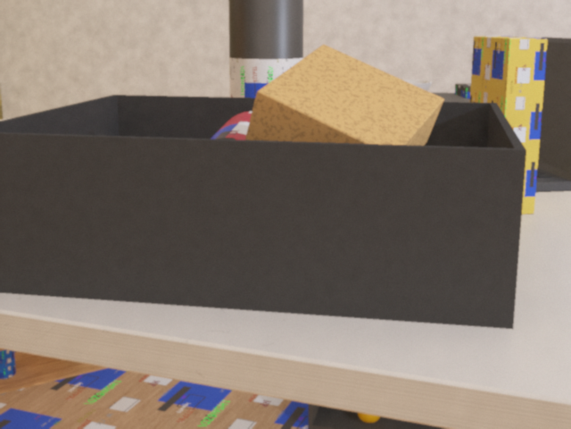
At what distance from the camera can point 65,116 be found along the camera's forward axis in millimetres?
743

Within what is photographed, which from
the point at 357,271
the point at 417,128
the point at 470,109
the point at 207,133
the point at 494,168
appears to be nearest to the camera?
the point at 494,168

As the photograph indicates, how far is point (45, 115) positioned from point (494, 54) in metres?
0.456

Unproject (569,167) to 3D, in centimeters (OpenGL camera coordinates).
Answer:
(34.7, 5.7, -98.5)

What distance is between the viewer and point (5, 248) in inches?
23.40

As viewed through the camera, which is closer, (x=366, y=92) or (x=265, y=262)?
(x=265, y=262)

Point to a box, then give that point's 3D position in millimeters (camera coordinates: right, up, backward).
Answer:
(342, 105), at (41, 79, -584)

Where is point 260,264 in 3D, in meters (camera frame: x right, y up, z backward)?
(-0.017, -0.034, -0.559)

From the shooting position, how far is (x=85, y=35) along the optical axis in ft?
14.003

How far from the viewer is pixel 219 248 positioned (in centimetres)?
56.3

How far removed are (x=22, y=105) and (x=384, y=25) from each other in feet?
6.618

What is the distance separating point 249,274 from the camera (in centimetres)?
56.3

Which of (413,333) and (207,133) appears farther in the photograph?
(207,133)

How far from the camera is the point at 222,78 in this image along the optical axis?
164.14 inches

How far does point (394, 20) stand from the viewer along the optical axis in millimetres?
3927

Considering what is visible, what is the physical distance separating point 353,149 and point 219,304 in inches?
5.77

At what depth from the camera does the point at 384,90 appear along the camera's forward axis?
2.027 ft

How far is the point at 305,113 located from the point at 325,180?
55mm
